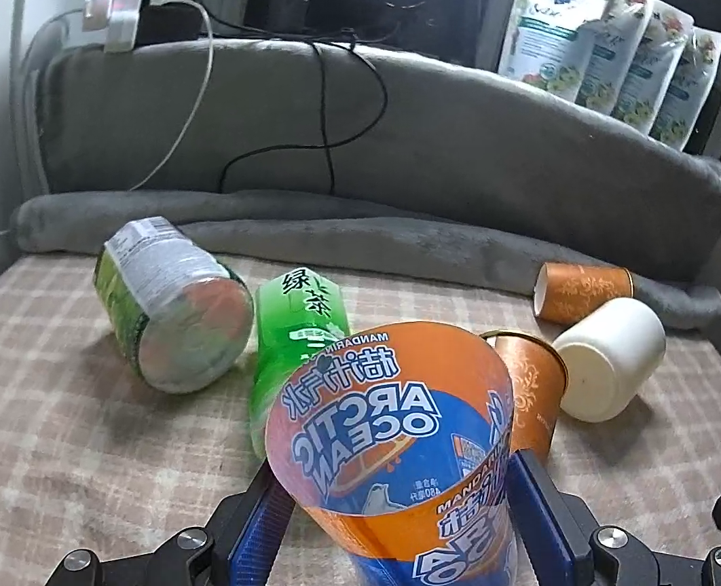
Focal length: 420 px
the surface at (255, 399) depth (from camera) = 191 mm
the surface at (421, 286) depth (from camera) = 376 mm
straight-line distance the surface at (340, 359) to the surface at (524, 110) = 334 mm
